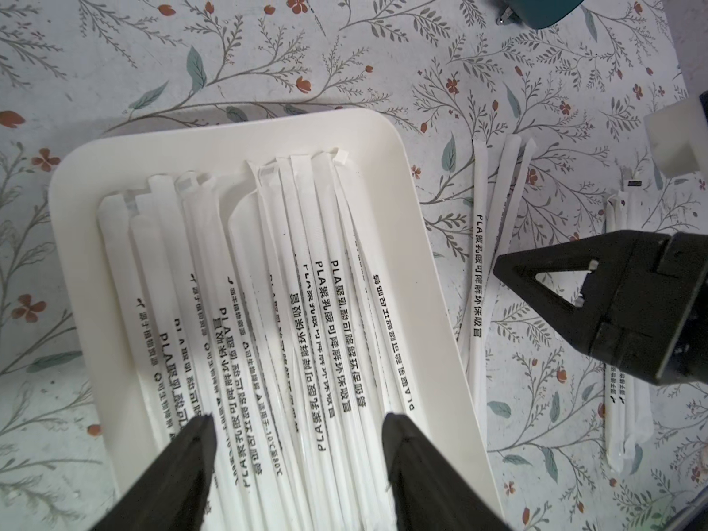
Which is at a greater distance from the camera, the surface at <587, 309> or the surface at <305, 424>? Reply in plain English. Probably the surface at <587, 309>.
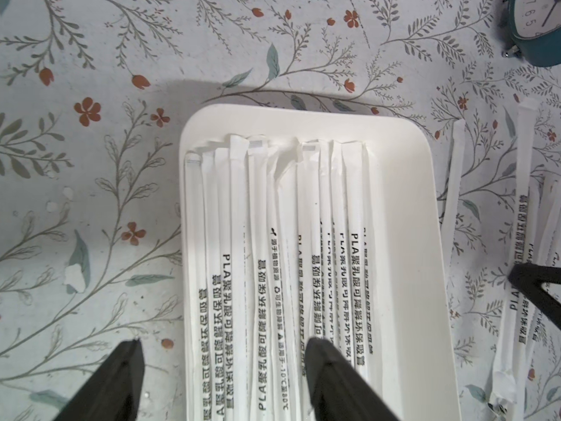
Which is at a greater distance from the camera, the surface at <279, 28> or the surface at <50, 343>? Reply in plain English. Probably the surface at <279, 28>.
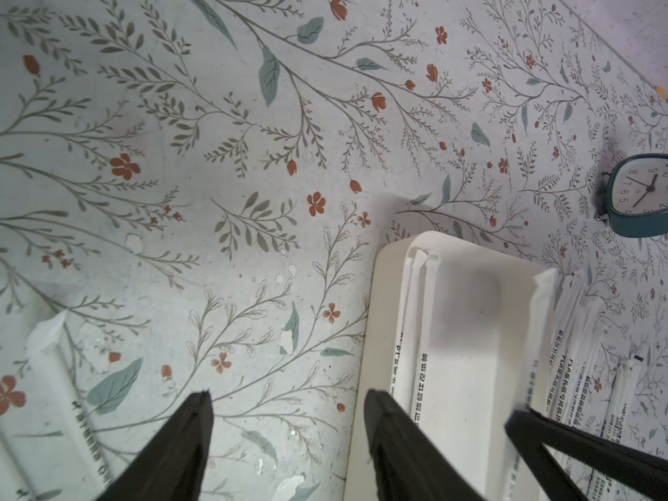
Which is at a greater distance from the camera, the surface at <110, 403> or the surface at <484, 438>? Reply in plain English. Probably the surface at <484, 438>.
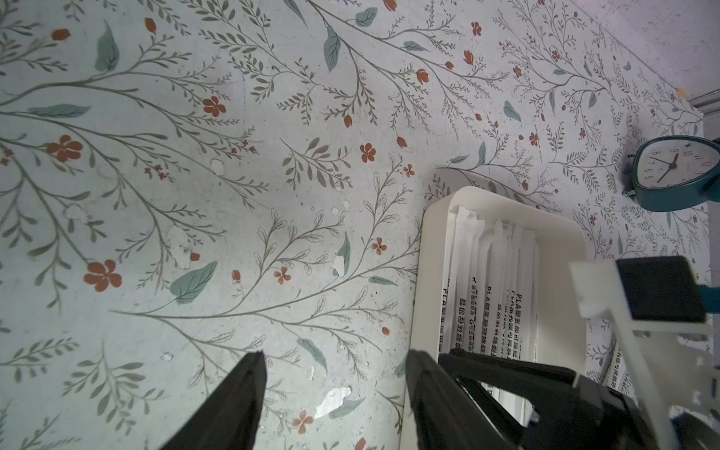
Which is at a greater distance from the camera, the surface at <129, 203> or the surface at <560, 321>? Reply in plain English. Probably the surface at <560, 321>.
